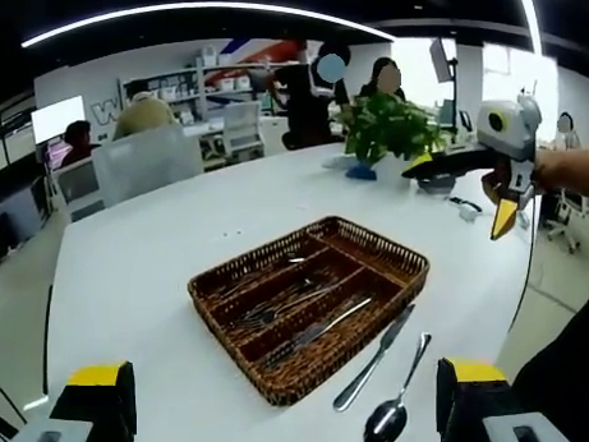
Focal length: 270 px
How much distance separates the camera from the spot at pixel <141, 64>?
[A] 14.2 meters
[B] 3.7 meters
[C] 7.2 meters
B
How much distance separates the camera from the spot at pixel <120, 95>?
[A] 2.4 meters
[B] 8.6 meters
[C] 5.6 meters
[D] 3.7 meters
D
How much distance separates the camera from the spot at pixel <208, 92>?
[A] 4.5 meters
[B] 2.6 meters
A
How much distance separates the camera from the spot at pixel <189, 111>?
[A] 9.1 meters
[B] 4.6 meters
B
